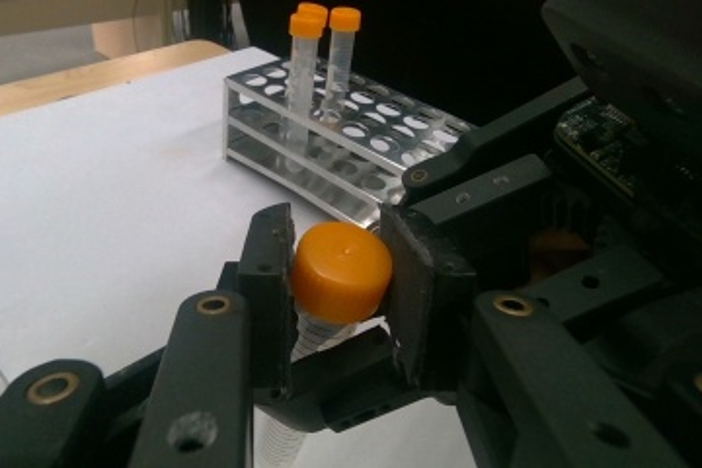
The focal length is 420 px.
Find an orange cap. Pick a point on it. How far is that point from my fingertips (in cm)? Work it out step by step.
Where the fingertips would meet: pixel (329, 241), depth ≈ 11.2 cm
Orange cap: pixel (342, 266), depth ≈ 9.0 cm
Forward = object depth − fingertip depth = 9.0 − 11.2 = -2.2 cm
Right of the fingertips ≈ 0.1 cm
Down from the fingertips ≈ 0.5 cm
Straight-line distance = √(forward² + right² + down²) = √((-2.2)² + 0.1² + 0.5²) = 2.3 cm
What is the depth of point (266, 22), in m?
1.37
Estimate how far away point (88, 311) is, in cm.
24.0
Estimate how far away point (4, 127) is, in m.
0.36
